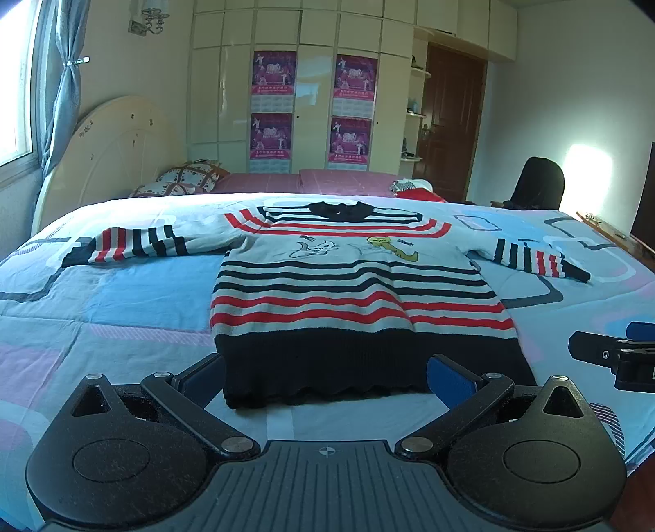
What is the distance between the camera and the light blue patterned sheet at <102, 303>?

~35.8 centimeters

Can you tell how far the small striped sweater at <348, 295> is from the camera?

~41.9 centimeters

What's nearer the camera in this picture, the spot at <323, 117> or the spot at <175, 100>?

the spot at <175, 100>

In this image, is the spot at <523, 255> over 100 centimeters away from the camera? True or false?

false

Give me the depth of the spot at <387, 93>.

~254.9 centimeters

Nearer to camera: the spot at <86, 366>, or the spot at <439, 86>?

the spot at <86, 366>

